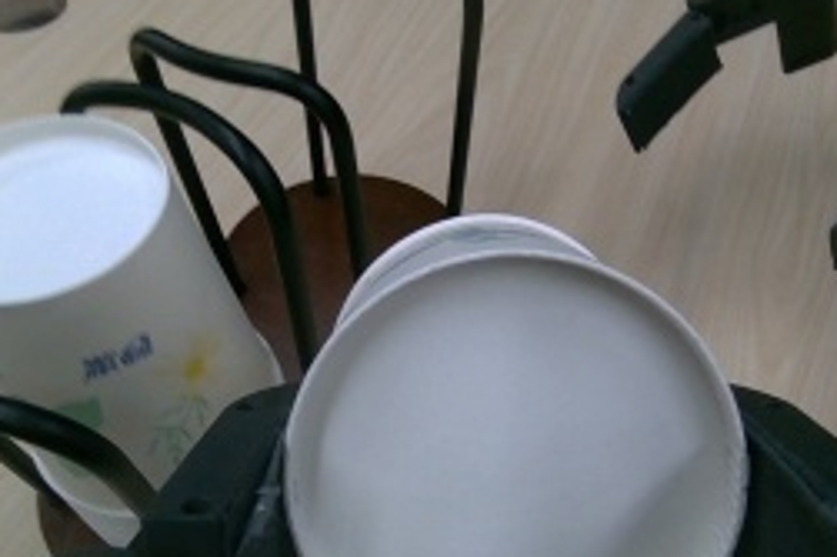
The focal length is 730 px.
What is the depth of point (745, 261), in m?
0.320
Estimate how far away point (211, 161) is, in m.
0.347
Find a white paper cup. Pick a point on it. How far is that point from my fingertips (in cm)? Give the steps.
Where the fingertips would meet: pixel (495, 438), depth: about 11.4 cm
White paper cup: pixel (518, 458), depth: about 8.3 cm
Ahead = object depth - fingertip depth = 8.3 - 11.4 = -3.1 cm
Right of the fingertips: about 0.0 cm
Down from the fingertips: about 0.0 cm
Total distance = sqrt(ahead^2 + right^2 + down^2) = sqrt((-3.1)^2 + 0.0^2 + 0.0^2) = 3.1 cm
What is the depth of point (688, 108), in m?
0.374
